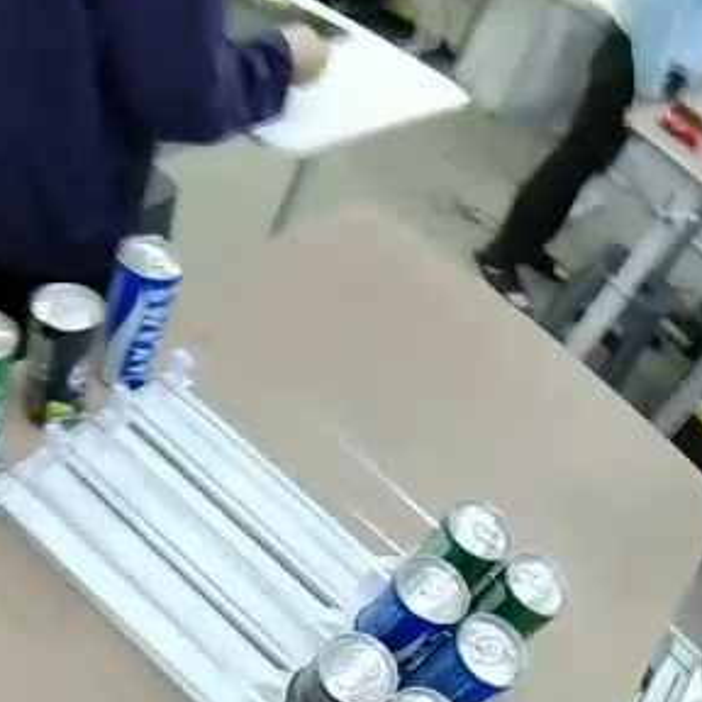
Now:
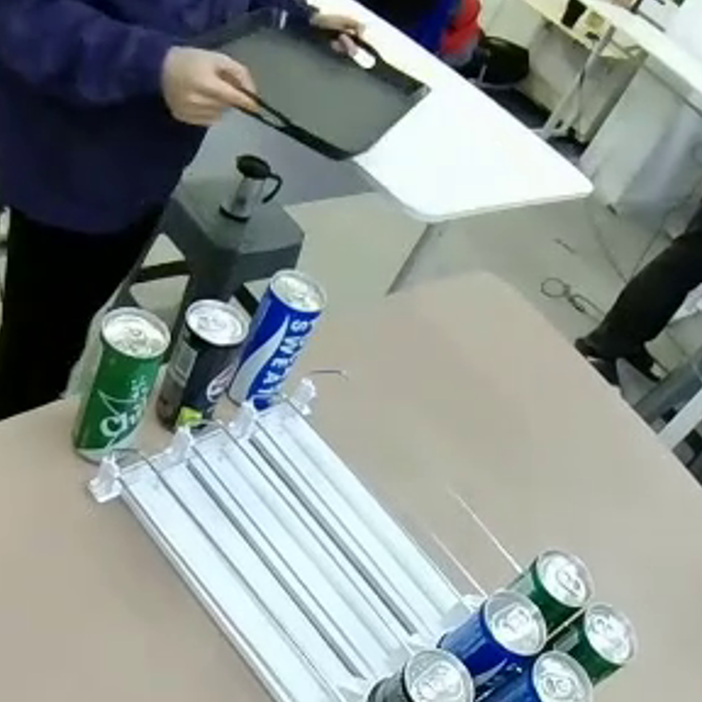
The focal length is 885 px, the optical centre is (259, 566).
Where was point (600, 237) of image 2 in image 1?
[485, 145]
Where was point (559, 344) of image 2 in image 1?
[451, 272]
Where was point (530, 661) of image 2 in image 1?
[454, 628]
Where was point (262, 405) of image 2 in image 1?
[135, 385]
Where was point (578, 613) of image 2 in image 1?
[501, 565]
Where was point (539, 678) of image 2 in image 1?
[466, 645]
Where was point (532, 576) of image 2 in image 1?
[445, 534]
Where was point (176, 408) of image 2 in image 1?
[42, 404]
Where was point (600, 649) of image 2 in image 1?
[529, 602]
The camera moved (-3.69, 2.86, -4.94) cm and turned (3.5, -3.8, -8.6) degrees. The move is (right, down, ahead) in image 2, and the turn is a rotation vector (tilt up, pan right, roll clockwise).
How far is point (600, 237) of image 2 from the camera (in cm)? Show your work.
In image 1: (485, 145)
Lens distortion: too large to triangulate
Depth ≈ 336.4 cm
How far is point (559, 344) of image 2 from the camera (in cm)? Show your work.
In image 1: (451, 272)
Lens distortion: too large to triangulate
Depth ≈ 108.9 cm
